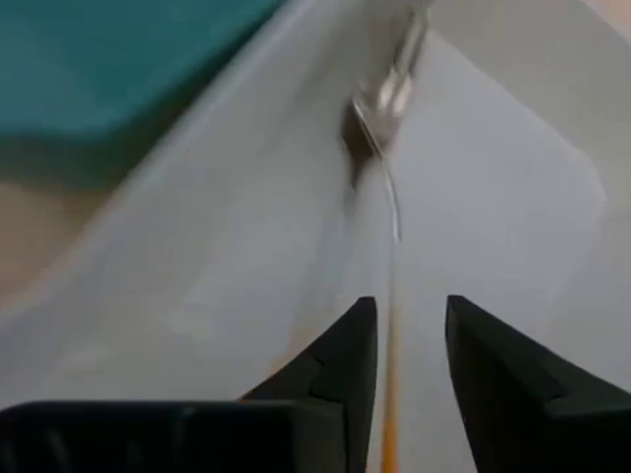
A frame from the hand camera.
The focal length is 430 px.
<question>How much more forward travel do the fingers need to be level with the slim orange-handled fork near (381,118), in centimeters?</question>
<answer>7.4</answer>
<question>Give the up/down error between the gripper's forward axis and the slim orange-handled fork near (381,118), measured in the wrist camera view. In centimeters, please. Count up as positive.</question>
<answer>+4.1</answer>
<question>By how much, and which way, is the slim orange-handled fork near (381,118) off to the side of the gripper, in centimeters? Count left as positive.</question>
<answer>+0.9</answer>
